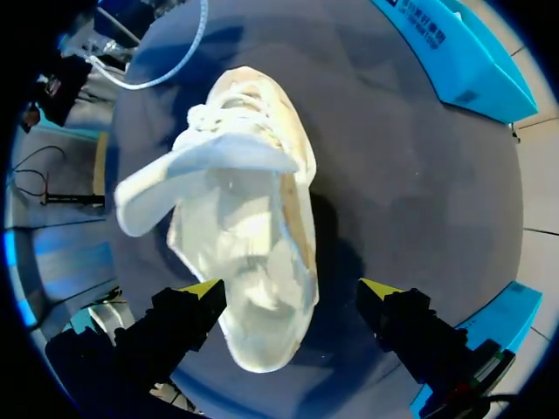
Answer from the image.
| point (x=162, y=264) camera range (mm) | 221 |
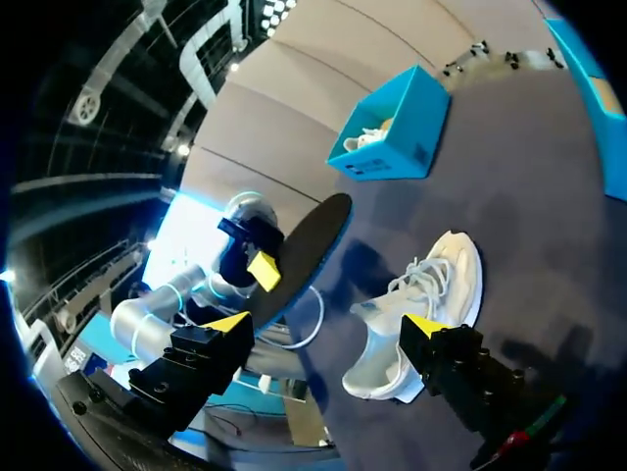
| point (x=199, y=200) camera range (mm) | 1641 |
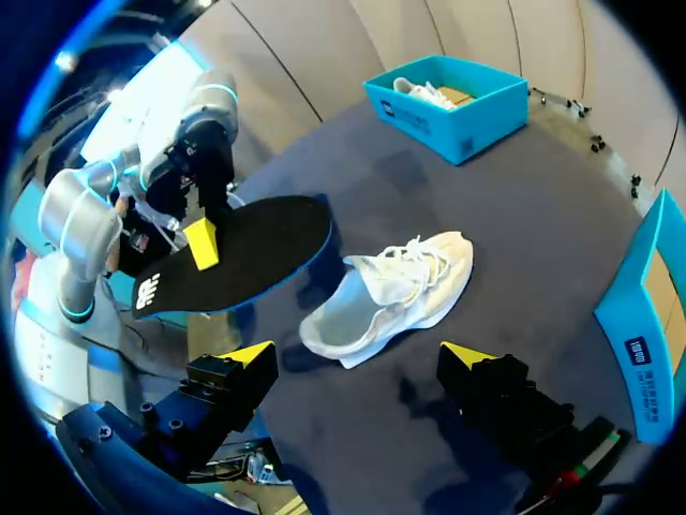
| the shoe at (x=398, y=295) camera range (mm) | 253 |
